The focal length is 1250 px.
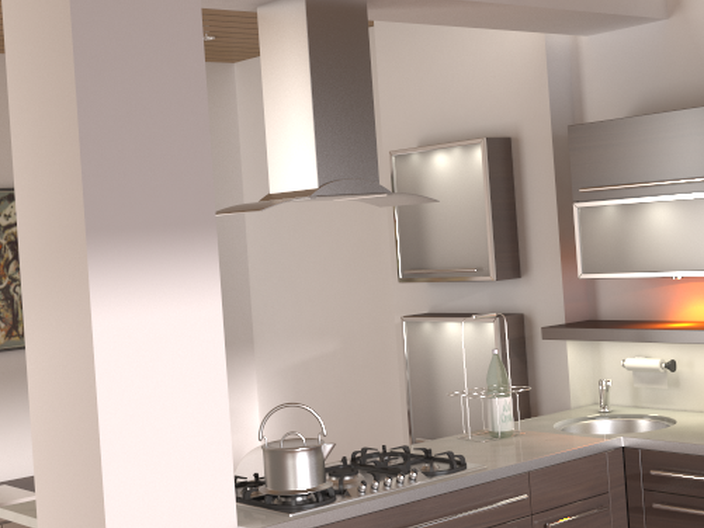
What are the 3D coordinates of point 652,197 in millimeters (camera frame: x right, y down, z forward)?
(1096, -244, 4535)

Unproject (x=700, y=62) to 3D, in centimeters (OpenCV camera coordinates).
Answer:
(132, -76, 470)

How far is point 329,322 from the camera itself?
21.5ft

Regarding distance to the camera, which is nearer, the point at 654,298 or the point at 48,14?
the point at 48,14

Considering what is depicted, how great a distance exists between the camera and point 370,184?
3888 mm

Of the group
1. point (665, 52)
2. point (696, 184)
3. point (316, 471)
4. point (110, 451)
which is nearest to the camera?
point (110, 451)

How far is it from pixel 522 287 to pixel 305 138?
1.78 metres

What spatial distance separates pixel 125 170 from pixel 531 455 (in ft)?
5.74

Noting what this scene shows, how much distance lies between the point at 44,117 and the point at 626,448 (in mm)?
2337

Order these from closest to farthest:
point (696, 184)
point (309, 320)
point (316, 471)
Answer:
point (316, 471) < point (696, 184) < point (309, 320)

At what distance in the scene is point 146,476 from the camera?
328 cm

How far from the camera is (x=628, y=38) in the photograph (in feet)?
16.2

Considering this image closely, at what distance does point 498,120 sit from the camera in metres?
5.32

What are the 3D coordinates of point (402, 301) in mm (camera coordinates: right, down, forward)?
(238, 174, 5872)

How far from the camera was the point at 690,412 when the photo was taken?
484 cm

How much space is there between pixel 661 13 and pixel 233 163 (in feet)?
9.70

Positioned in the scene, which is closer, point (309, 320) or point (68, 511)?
point (68, 511)

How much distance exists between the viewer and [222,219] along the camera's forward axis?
6.97m

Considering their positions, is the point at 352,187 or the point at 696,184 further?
the point at 696,184

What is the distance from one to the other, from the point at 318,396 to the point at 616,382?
2004 mm

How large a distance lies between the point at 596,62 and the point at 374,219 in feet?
5.13

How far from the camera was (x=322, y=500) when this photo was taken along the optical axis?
11.9 feet

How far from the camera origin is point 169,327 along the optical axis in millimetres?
3337
